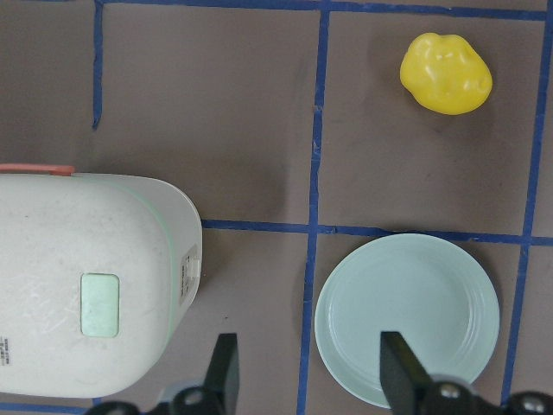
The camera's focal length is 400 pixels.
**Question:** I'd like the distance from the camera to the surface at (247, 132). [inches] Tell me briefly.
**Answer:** I'd estimate 17.5 in.

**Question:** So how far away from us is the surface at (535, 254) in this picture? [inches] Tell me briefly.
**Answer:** The surface at (535, 254) sits about 17.7 in away.

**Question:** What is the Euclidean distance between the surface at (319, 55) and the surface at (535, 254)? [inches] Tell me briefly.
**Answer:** 12.9 in or so.

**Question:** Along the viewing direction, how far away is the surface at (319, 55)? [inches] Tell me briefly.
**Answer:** Roughly 17.0 in.

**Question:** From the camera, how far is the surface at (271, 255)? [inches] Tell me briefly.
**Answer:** Roughly 18.1 in from the viewpoint.

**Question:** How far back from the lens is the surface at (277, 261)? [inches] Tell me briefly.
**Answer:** It's 18.1 in away.

